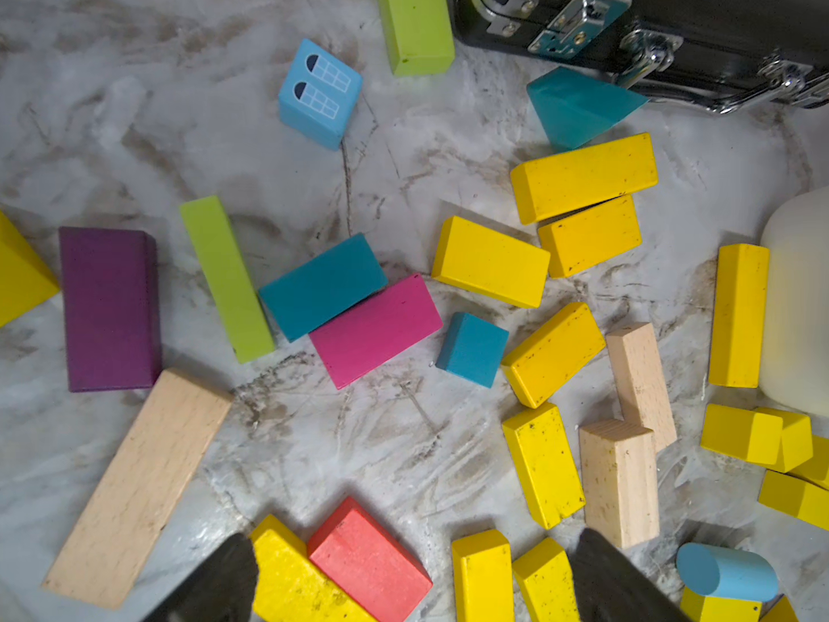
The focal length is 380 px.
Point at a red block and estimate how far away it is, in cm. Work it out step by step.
Position in the image: (369, 560)
Edges: (324, 523), (417, 605)
Apparent span = sqrt((417 - 324)^2 + (605 - 523)^2) = 124 px
Actual span ≈ 6.2 cm
Depth = focal length * actual span / apparent span = 380 * 6.2 / 124 = 19.0 cm
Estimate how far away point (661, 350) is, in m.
0.255
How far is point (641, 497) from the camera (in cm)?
21.6
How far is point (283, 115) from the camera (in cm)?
17.2
